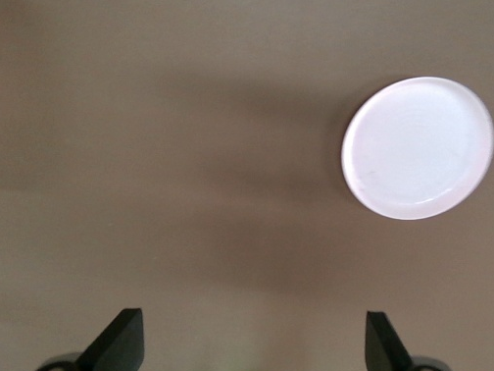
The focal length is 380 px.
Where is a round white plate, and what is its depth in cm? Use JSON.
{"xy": [419, 141], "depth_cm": 48.3}
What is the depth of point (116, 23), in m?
0.437
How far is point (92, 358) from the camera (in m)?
0.115
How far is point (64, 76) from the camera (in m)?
0.459
